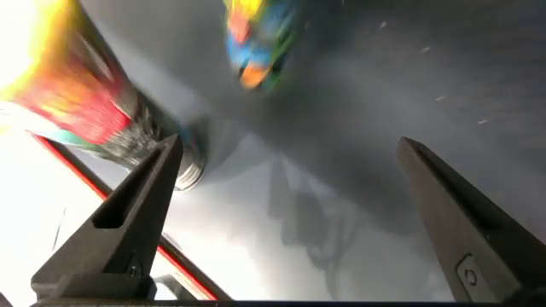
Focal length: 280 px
distance camera the spot at x=136, y=177
Round it.
=> ~9 cm
Given the spot at x=104, y=217 and the spot at x=310, y=19, return the one farther from the camera.
=> The spot at x=310, y=19
Give the 3D distance separating the spot at x=363, y=267 and the spot at x=347, y=89. Round it.
=> ~20 cm
Not the pixel distance, the real one: how far is the spot at x=136, y=177 from the spot at x=310, y=19? Round it.
=> ~31 cm
Please verify whether the lens is less than 20 cm from the spot at x=363, y=267. Return a boolean.
=> False
Measure how far the spot at x=423, y=115 and the spot at x=379, y=34 are from each other. Round it.
=> ~11 cm
I'd like the distance from the camera to the spot at x=347, y=89. Round it.
=> ~33 cm
